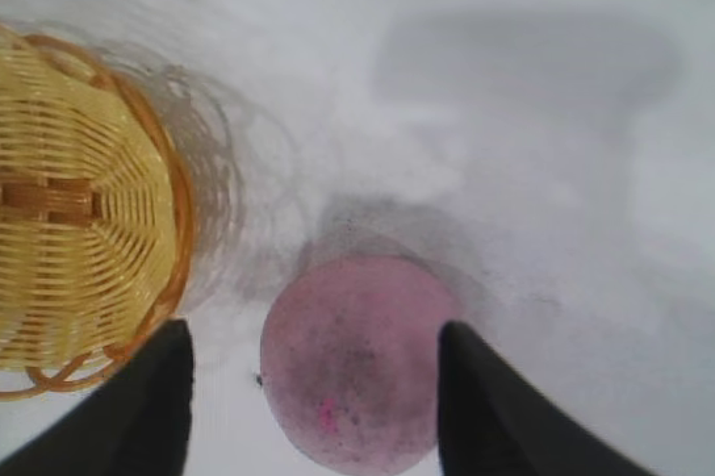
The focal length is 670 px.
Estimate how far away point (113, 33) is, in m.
0.241
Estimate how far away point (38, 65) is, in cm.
21.3
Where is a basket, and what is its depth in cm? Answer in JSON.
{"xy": [44, 205], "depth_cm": 23.8}
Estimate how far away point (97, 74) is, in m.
0.204
